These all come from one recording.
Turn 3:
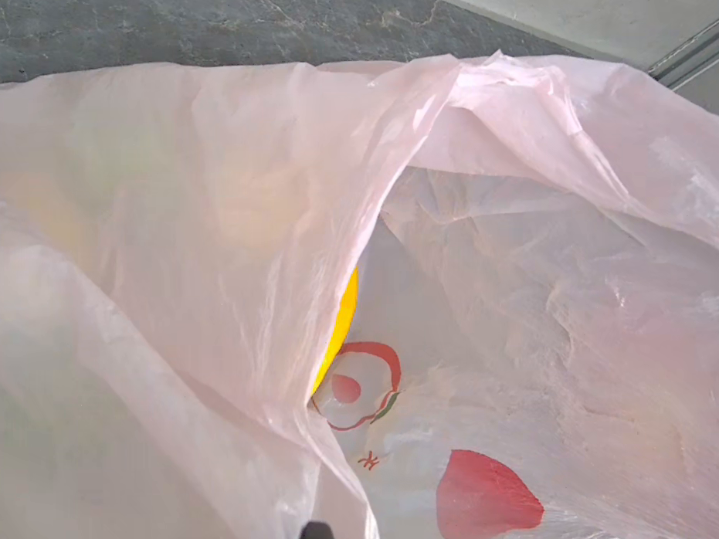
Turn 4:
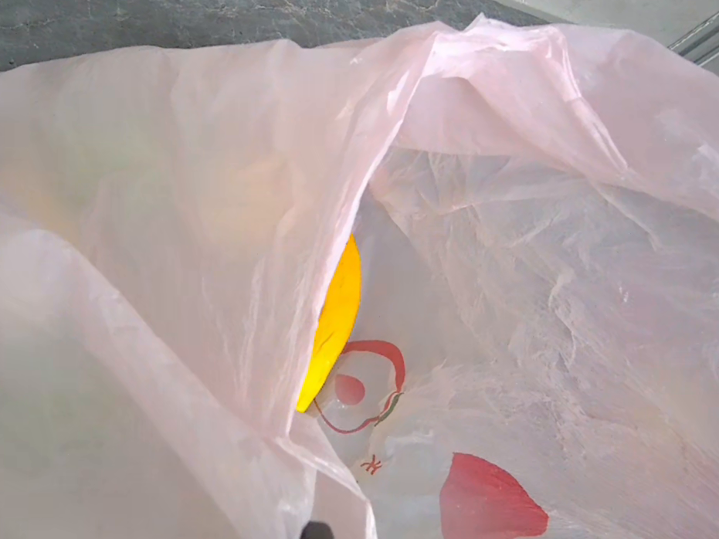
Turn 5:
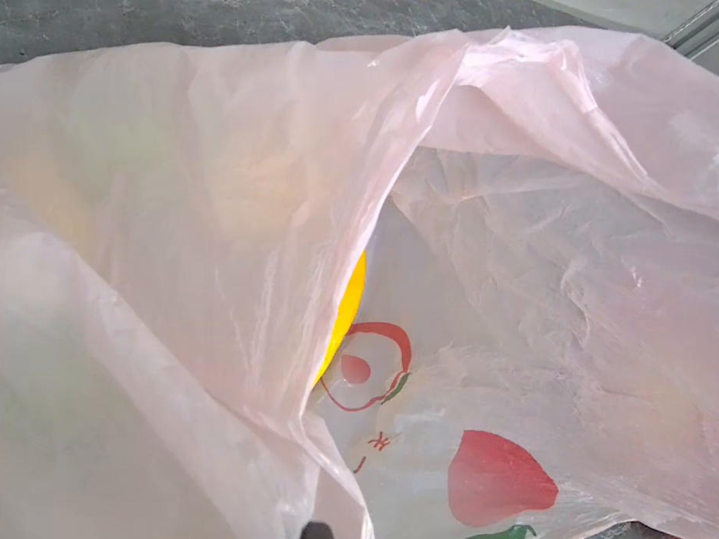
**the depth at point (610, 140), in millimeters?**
176

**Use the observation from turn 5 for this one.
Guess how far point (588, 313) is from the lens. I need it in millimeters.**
265

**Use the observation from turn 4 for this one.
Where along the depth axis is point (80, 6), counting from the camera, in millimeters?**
338

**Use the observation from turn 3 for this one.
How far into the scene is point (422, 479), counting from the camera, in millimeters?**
296

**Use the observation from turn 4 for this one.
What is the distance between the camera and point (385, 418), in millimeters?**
328

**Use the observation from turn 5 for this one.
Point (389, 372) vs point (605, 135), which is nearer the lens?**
point (605, 135)

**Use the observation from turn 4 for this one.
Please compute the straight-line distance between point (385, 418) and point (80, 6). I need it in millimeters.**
331

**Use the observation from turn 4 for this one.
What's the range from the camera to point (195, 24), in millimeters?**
384

